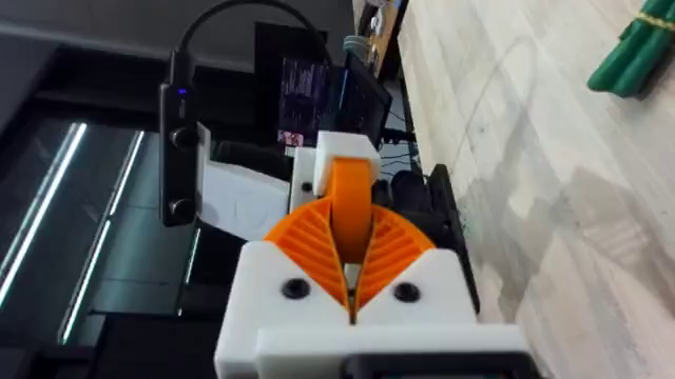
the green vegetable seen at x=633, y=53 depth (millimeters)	215
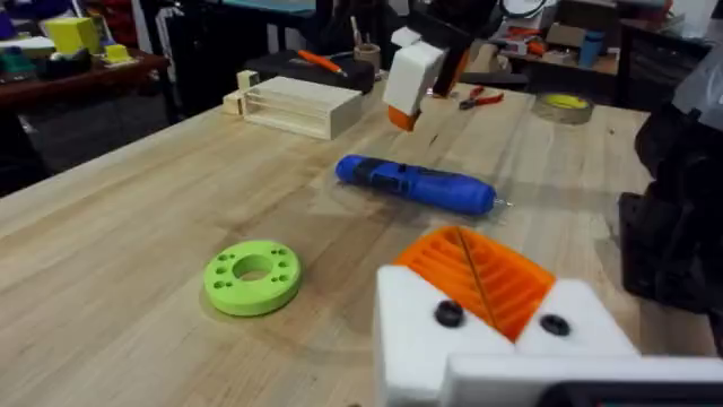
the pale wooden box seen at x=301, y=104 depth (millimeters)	694
